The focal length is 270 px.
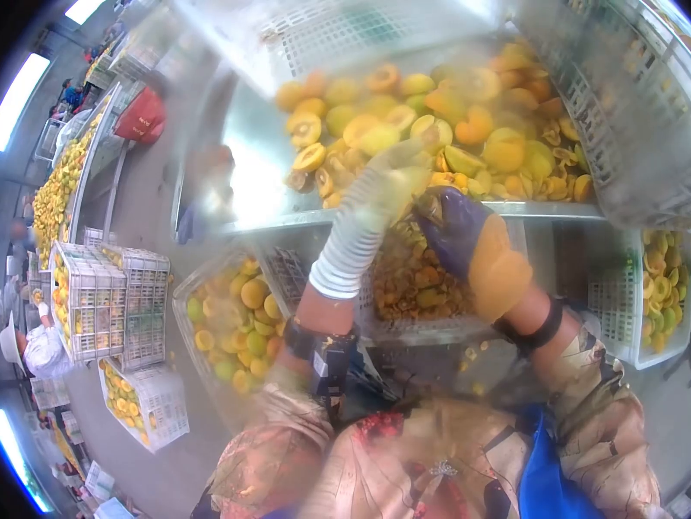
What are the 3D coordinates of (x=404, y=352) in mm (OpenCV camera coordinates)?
(171, 274, 738)

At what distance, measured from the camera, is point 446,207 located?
0.790ft

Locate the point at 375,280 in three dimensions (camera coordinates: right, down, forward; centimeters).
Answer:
(8.1, 5.6, 71.5)

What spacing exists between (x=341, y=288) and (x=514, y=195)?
0.846ft

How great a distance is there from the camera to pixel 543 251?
2.237ft

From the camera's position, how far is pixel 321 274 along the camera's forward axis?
0.245m

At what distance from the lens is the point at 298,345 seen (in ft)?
0.868

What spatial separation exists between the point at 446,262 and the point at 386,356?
562mm

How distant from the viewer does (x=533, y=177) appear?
0.291 meters

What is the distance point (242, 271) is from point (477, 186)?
22.02 inches

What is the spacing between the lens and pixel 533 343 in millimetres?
224

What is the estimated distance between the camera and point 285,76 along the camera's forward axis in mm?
453

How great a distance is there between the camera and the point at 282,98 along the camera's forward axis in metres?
0.412

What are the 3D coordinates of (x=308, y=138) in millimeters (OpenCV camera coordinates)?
(-63, -196, 398)

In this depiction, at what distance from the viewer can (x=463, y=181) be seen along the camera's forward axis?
301 mm
